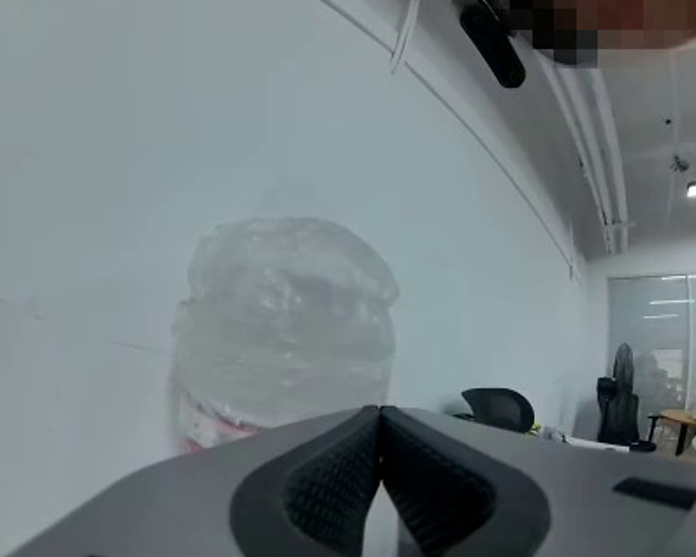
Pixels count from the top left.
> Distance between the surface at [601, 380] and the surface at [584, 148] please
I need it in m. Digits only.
1.882
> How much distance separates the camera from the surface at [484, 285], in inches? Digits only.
34.9
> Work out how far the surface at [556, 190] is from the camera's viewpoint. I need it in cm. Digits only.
177.7
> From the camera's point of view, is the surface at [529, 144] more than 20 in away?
Yes
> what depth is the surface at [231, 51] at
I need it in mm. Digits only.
416
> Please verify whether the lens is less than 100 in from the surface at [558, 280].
Yes
